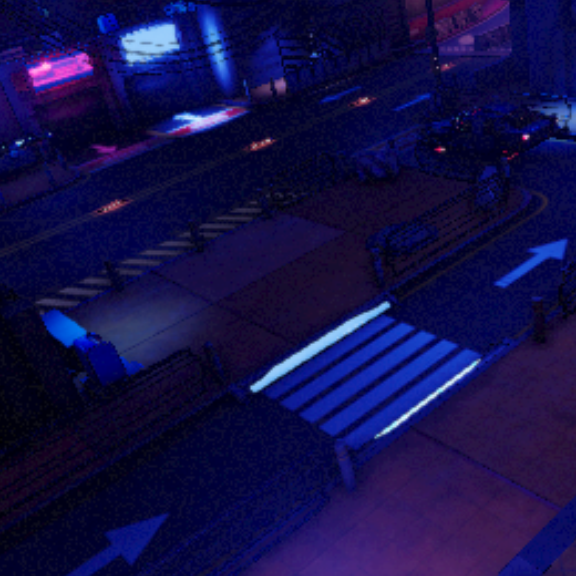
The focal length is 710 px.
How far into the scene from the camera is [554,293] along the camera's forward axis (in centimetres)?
1658

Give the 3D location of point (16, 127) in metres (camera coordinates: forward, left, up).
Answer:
(38.82, 13.35, 7.88)

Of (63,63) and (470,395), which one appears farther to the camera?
(63,63)

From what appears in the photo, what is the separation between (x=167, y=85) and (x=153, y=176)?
1246cm

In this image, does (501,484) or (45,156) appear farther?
(45,156)

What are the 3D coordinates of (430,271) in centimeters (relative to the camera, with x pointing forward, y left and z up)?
(1896, -396, 39)

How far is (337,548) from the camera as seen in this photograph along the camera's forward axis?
36.8ft

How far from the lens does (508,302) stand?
16.7 m

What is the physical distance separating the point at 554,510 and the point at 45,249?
21.9 metres

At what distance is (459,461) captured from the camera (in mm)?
12193

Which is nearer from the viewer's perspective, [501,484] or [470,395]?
[501,484]

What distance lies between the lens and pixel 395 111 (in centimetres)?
3349

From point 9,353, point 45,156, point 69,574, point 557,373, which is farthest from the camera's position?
point 45,156

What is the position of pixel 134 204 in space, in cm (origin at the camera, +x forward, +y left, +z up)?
(2994, 594, 318)

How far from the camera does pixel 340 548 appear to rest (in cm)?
1122

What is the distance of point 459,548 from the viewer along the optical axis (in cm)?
1054

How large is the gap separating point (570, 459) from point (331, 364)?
6.24 metres

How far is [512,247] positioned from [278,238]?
7570 millimetres

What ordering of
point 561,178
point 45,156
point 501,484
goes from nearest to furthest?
1. point 501,484
2. point 561,178
3. point 45,156

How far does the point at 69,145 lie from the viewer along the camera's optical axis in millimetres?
41087

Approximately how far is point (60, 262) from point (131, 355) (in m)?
8.82

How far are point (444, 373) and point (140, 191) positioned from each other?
64.8 feet

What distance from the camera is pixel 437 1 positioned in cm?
4780
